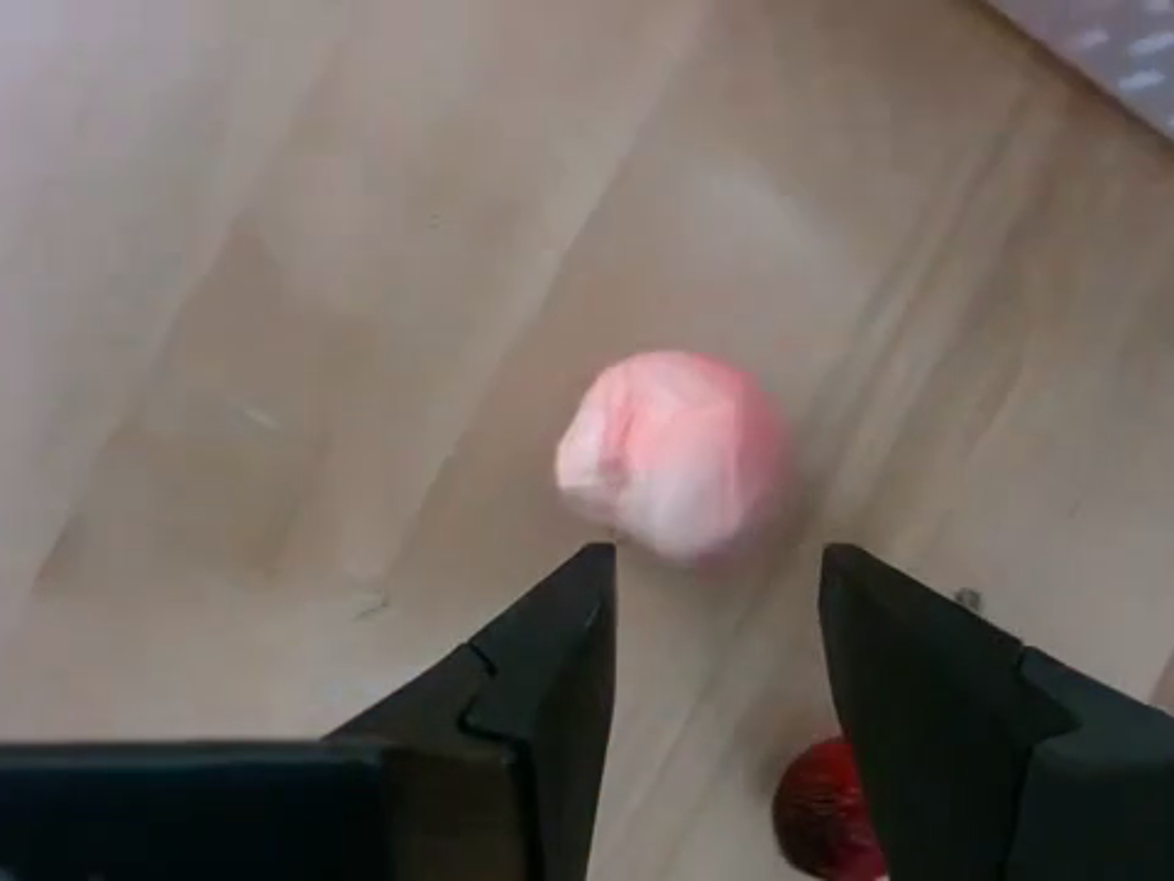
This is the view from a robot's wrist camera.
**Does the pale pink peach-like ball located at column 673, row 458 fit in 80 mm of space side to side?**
Yes.

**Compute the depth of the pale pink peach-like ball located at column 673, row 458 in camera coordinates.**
123 mm.

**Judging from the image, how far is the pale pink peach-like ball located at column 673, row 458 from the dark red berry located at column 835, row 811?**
62 mm.

